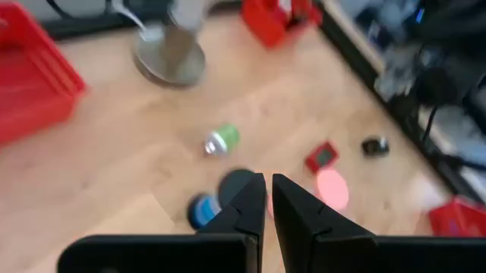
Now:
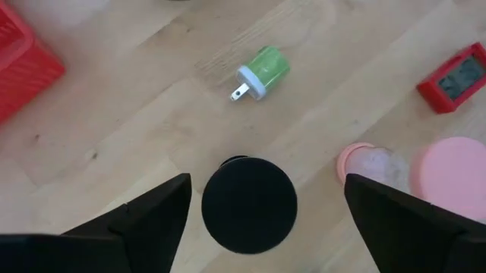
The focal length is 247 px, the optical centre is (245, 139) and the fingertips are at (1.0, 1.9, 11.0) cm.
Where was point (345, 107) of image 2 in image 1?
[270, 166]
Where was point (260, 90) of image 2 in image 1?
[224, 148]
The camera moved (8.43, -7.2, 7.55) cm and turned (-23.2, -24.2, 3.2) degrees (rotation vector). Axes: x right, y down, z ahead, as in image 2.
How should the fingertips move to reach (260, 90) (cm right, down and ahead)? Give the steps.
In image 1: (224, 148)
Lens distortion: small
Without the rotation = (224, 148) rotated by (23.2, 24.2, -3.2) degrees = (333, 37)
Parallax in x = 333 - 260 = 73 px
Pixels from centre = 333 - 245 = 88 px
Depth = (focal length * move right - pixels from centre * move ahead) / parallax = (247 * 8.43 - 88 * 7.55) / 73 = (2082.21 - 664.4) / 73 = 1417.81 / 73 = 19.4 cm
Right of the camera = (x - centre x) * depth / focal length = (260 - 245) * 19.4 / 247 = 1.2 cm
Down from the camera = (y - centre y) * depth / focal length = (90 - 139) * 19.4 / 247 = -3.8 cm
Offset = (right, down, depth) - fingertips = (1.2, -3.8, 19.4) - (1.0, 1.9, 11.0) = (0.2, -5.7, 8.4) cm
Between the fingers? no
